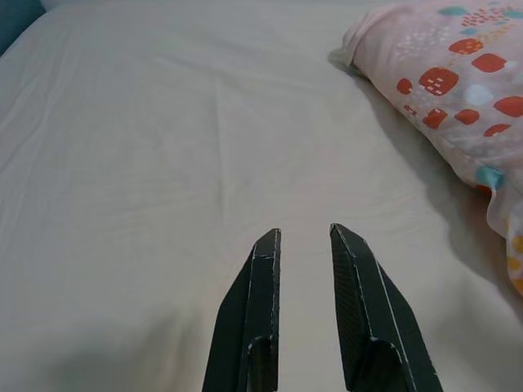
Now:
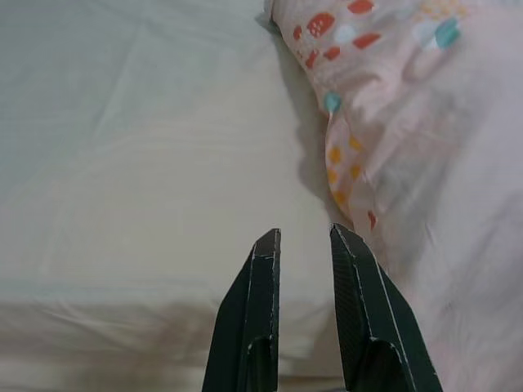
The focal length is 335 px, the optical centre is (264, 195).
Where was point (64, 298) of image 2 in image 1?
out of view
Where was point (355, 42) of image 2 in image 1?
[496, 106]
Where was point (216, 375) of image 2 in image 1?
on the gripper
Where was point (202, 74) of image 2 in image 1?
[302, 134]
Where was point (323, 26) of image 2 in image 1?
[443, 83]
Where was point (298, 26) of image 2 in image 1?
[405, 79]
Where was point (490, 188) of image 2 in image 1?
out of view
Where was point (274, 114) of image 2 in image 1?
[394, 178]
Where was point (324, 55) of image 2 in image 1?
[456, 118]
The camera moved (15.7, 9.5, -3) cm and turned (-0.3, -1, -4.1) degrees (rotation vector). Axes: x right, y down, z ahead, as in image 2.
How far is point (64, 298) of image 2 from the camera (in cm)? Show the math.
In image 1: out of view, so can't triangulate
Depth ≈ 28.8 cm
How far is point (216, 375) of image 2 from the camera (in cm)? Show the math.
In image 1: it moves with the camera, so can't triangulate
Depth ≈ 6.3 cm
